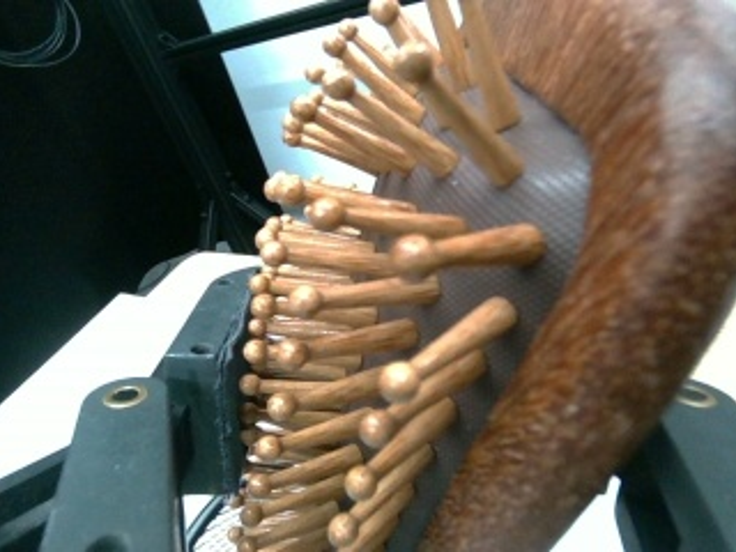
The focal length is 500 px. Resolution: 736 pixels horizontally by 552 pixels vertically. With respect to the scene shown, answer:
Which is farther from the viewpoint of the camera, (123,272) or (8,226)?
(123,272)

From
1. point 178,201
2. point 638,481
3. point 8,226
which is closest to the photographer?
point 638,481

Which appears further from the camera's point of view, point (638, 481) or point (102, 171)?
point (102, 171)

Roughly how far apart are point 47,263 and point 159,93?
0.51 m

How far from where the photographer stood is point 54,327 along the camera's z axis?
123.2 cm

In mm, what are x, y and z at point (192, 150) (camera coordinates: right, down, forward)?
(-474, -337, 1313)

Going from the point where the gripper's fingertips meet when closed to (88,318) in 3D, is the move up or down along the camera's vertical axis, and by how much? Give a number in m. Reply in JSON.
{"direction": "down", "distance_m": 0.111}

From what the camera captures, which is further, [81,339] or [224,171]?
[224,171]

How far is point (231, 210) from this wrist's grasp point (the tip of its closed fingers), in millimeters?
1403

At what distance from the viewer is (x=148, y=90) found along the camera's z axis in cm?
124.0

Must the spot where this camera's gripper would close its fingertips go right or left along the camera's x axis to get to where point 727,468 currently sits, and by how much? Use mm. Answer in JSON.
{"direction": "right", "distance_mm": 41}

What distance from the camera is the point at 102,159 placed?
1285 millimetres

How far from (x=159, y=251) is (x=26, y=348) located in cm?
46.0

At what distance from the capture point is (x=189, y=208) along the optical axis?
155.2 centimetres

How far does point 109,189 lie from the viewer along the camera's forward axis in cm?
131.4

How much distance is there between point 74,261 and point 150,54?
563 mm

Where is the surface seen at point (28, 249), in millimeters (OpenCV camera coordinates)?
(-823, -64, 1154)

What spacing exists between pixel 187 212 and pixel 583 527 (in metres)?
1.52

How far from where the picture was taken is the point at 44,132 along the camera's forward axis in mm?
1159

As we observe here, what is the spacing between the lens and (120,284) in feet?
4.60

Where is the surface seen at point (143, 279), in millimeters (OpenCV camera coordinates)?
(-678, 11, 1466)

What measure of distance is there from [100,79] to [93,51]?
0.215 ft

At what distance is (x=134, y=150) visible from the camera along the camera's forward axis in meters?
1.36

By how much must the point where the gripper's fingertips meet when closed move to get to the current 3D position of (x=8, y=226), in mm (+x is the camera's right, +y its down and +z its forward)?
(-843, -122, 995)

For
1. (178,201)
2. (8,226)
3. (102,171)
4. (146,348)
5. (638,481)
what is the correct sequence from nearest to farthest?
1. (638,481)
2. (146,348)
3. (8,226)
4. (102,171)
5. (178,201)

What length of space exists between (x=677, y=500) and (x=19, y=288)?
139.4 cm

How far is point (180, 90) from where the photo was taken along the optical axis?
1.25 meters
